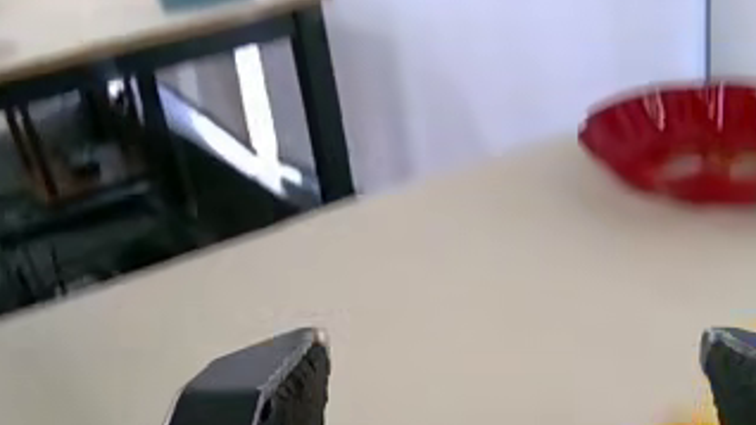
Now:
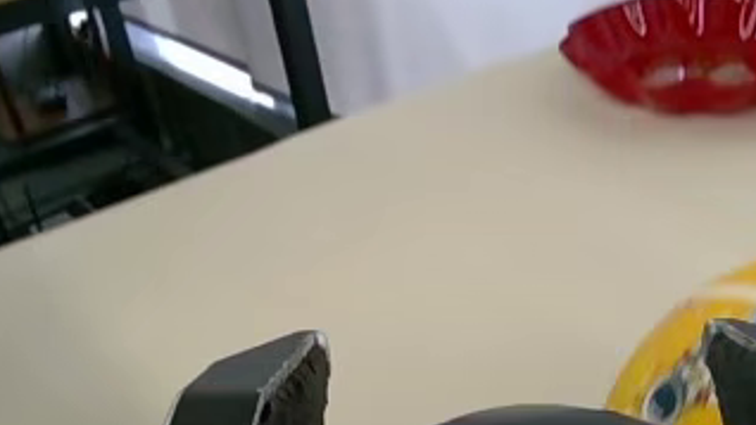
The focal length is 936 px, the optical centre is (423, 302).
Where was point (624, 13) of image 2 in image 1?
[643, 104]
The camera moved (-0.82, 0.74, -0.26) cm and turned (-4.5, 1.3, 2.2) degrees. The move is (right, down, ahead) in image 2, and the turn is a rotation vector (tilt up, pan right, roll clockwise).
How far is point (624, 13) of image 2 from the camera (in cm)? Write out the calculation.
Match in image 1: (643, 104)
Lens distortion: small
Corrected for the turn = (643, 104) rotated by (4.5, -1.3, -2.2) degrees = (616, 19)
Shift in x = 616 - 624 = -8 px, too small to triangulate
Estimated depth ~ 86.1 cm
